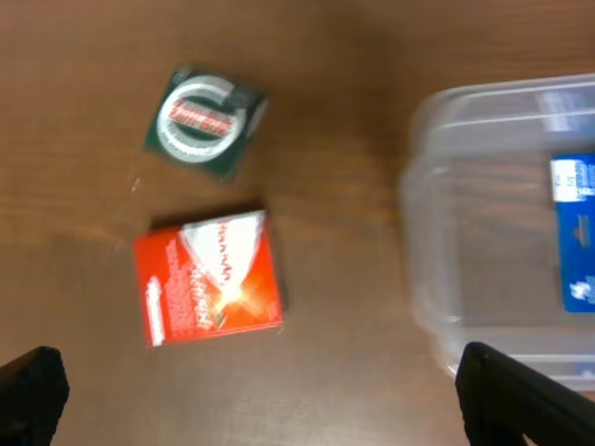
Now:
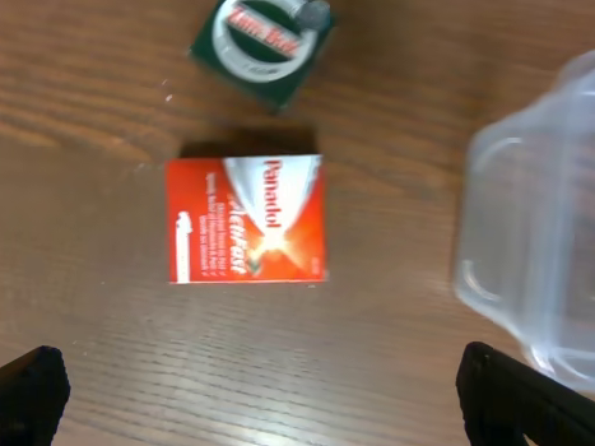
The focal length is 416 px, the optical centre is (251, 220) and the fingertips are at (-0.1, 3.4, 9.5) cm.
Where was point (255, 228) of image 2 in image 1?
[213, 286]
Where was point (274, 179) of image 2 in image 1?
[224, 239]
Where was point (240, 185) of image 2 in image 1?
[196, 250]
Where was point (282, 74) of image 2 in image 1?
[219, 152]
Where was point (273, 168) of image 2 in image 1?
[223, 230]
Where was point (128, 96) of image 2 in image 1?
[101, 192]
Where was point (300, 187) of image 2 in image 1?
[249, 243]
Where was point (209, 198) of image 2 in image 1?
[170, 266]
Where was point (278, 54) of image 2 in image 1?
[213, 135]
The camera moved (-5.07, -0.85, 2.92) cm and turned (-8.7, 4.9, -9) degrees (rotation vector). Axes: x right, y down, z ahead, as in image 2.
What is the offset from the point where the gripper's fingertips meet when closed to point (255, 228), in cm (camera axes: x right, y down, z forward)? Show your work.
Match in image 1: (213, 286)
Lens distortion: small
With the camera's turn undone = (213, 286) rotated by (8.7, -4.9, 9) degrees = (173, 213)
Parallax in x = 173 - 255 = -82 px
Pixels from centre = 173 - 251 = -78 px
Depth = (focal length × move right - pixels from centre × move ahead) / parallax = (416 × (-5.07) - (-78) × 2.92) / (-82) = (-2109.12 - (-227.76)) / (-82) = -1881.36 / (-82) = 22.9 cm
Right of the camera = (x - centre x) × depth / focal length = (255 - 251) × 22.9 / 416 = 0.2 cm
Down from the camera = (y - centre y) × depth / focal length = (228 - 220) × 22.9 / 416 = 0.4 cm
Offset = (right, down, depth) - fingertips = (0.2, 0.4, 22.9) - (-0.1, 3.4, 9.5) = (0.3, -3.0, 13.4) cm
Between the fingers? no
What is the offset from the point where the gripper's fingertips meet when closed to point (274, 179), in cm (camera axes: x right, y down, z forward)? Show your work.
Match in image 1: (224, 239)
Lens distortion: small
With the camera's turn undone = (224, 239) rotated by (8.7, -4.9, 9) degrees = (190, 168)
Parallax in x = 190 - 274 = -84 px
Pixels from centre = 190 - 251 = -61 px
Depth = (focal length × move right - pixels from centre × move ahead) / parallax = (416 × (-5.07) - (-61) × 2.92) / (-84) = (-2109.12 - (-178.12)) / (-84) = -1931 / (-84) = 23.0 cm
Right of the camera = (x - centre x) × depth / focal length = (274 - 251) × 23.0 / 416 = 1.3 cm
Down from the camera = (y - centre y) × depth / focal length = (179 - 220) × 23.0 / 416 = -2.3 cm
Offset = (right, down, depth) - fingertips = (1.3, -2.3, 23.0) - (-0.1, 3.4, 9.5) = (1.4, -5.7, 13.5) cm
Between the fingers? no
